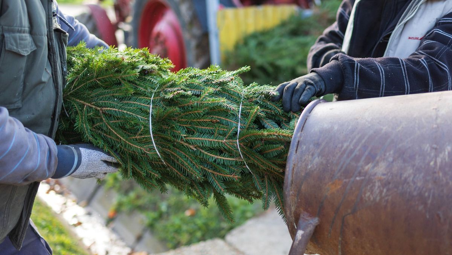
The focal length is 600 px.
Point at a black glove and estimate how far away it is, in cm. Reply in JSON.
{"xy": [300, 91], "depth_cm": 189.7}
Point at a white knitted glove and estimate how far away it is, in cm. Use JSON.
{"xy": [94, 163], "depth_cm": 192.5}
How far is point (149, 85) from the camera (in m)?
2.023
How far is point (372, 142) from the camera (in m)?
1.667
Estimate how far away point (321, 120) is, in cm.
176.4
